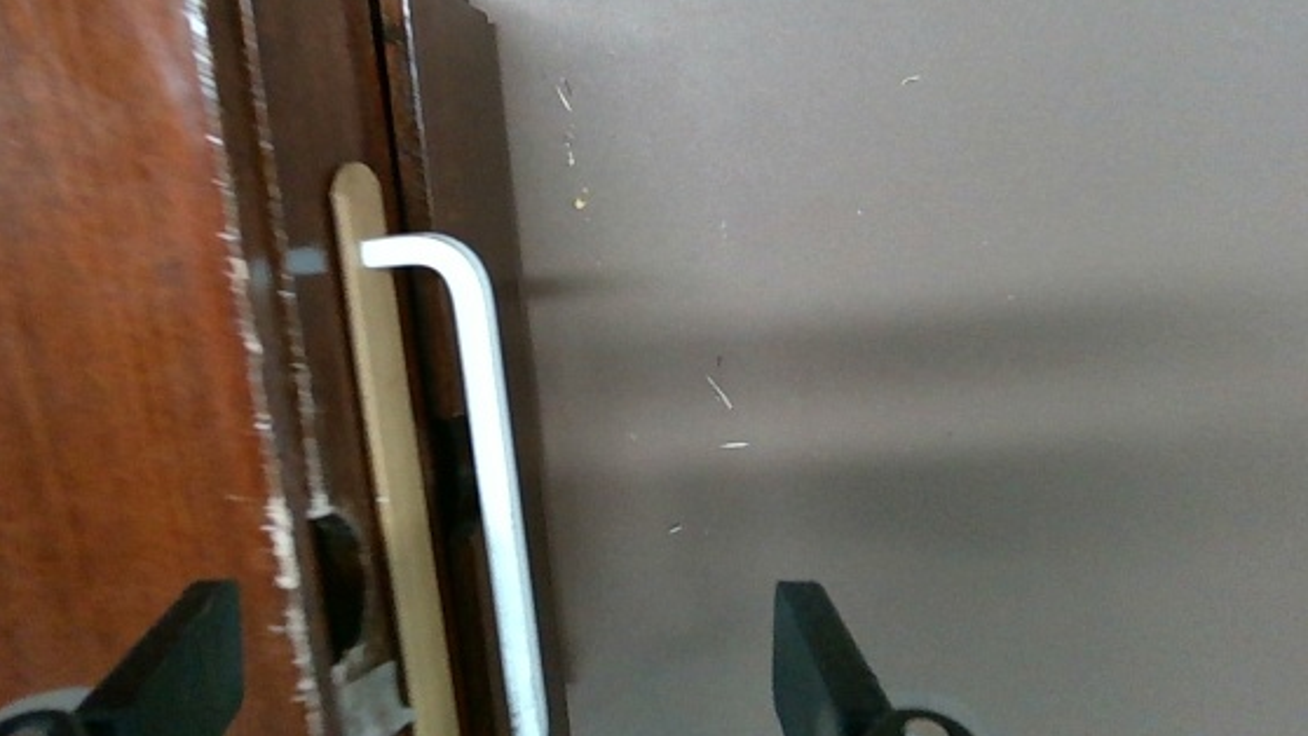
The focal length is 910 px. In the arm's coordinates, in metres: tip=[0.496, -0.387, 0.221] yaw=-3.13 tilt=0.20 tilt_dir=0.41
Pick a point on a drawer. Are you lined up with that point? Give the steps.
Drawer: at (441, 394)
Where the gripper would land: (639, 317)
Gap right in the image: about -0.042 m
Gap up in the image: about 0.008 m, ignoring height (the point only appears below the landing spot because of the viewpoint)
Image right, in the arm's axes = (cos(yaw), sin(yaw)) = (cos(-3.13), sin(-3.13)) = (-1.000, -0.012)
Image up, in the arm's axes = (-sin(yaw), cos(yaw)) = (0.012, -1.000)
Move = gap right * image right + gap up * image up = -0.042 * (-1.000, -0.012) + 0.008 * (0.012, -1.000) = (0.042, -0.007) m
Goal = tip + move = (0.496, -0.387) + (0.042, -0.007) = (0.538, -0.394) m
Length of the move = sqrt(0.042^2 + (-0.007)^2) = 0.043 m
Lined up (within 0.02 m)? 0.043 >= 0.02, so no
